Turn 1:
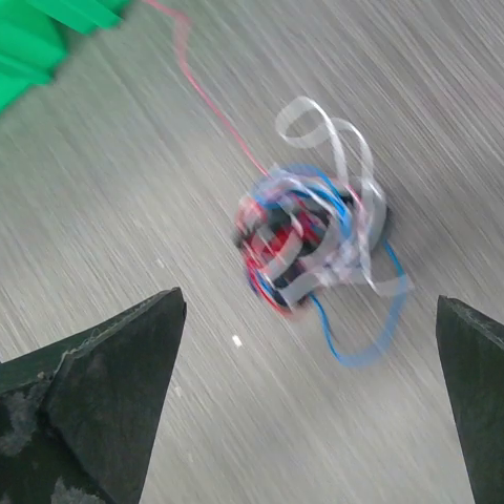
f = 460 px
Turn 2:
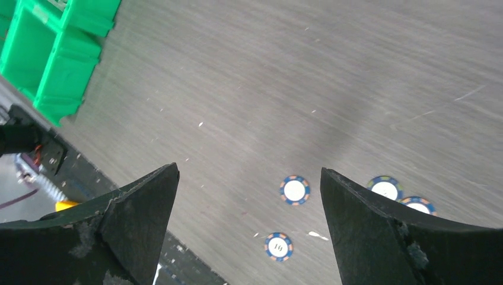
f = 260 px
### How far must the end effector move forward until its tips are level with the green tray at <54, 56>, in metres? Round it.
~0.28 metres

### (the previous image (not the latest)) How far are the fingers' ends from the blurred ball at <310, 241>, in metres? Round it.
~0.10 metres

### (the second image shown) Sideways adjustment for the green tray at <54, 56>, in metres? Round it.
left by 0.32 metres

